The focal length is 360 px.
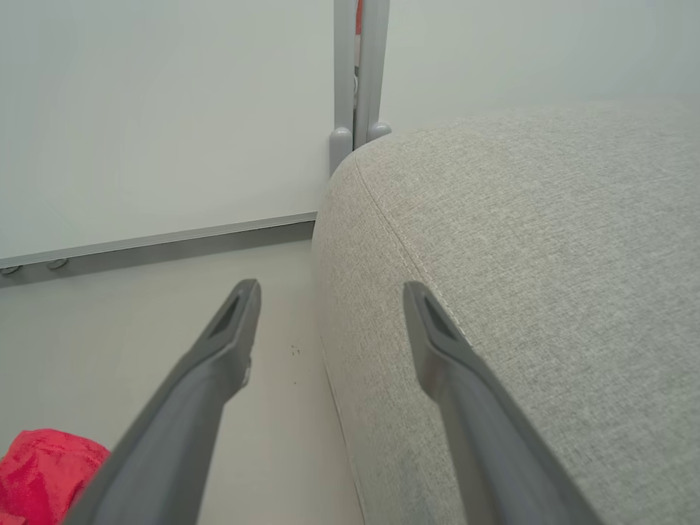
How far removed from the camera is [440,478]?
0.16 metres

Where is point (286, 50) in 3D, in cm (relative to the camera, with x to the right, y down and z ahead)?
(-9.2, -30.6, 52.4)

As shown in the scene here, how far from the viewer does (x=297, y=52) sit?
529 mm

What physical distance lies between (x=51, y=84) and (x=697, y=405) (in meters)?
0.69

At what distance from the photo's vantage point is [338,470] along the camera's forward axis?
0.42 meters

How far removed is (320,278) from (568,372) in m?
0.23

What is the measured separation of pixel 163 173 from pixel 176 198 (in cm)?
4.9

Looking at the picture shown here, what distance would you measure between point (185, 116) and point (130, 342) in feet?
1.23

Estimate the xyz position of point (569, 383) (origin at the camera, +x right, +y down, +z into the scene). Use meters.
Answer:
(0.091, 0.050, 0.149)

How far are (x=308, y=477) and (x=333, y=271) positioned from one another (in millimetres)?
286

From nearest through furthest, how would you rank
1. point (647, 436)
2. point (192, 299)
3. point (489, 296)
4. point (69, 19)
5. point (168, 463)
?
point (168, 463) < point (647, 436) < point (489, 296) < point (69, 19) < point (192, 299)

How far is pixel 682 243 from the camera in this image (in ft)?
0.62

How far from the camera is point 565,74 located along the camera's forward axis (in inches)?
26.08

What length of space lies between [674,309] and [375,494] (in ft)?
0.67

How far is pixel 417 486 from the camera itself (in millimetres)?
177

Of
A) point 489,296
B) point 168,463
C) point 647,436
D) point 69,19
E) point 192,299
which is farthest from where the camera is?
point 192,299

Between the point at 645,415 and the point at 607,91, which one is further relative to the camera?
the point at 607,91

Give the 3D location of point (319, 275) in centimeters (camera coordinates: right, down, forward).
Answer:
(-3.0, 1.3, 35.8)

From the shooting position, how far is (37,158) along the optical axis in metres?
0.50

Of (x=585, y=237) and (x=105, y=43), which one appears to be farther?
(x=105, y=43)

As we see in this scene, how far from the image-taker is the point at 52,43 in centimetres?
43.1

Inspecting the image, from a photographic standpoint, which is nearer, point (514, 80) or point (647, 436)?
point (647, 436)

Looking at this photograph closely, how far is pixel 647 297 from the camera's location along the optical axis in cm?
16.7
